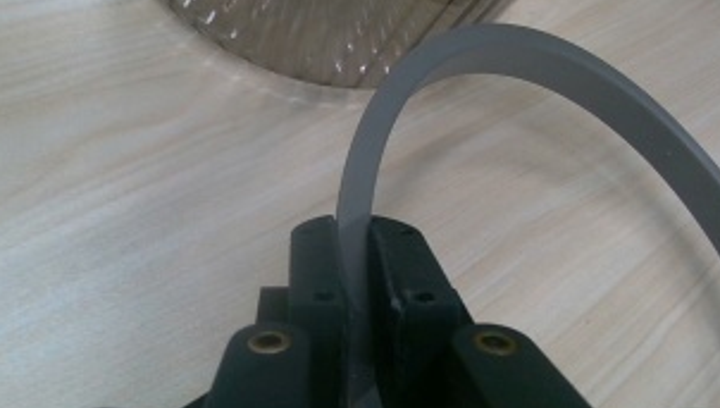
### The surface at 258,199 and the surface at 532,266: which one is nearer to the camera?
surface at 258,199

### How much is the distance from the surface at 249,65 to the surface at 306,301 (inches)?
5.3

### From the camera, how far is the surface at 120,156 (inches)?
6.2

